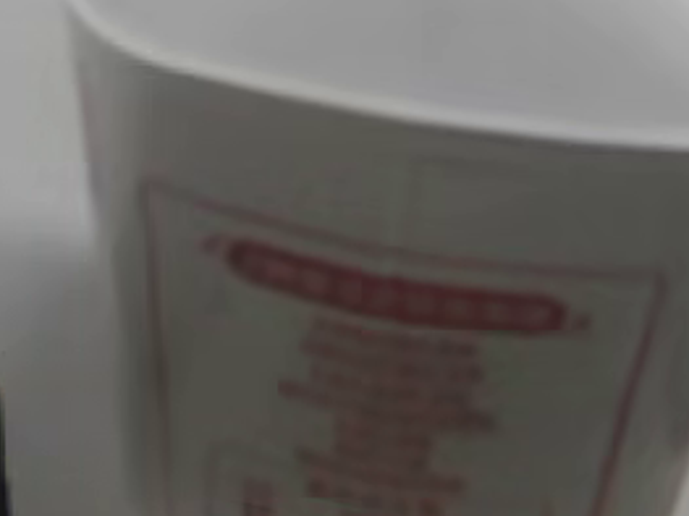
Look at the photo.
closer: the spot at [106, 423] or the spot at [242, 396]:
the spot at [242, 396]
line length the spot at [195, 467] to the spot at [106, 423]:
5.3 centimeters
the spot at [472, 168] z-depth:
8.6 centimeters
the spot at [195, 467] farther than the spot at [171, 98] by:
3.6 centimeters
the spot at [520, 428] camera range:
10.7 centimeters
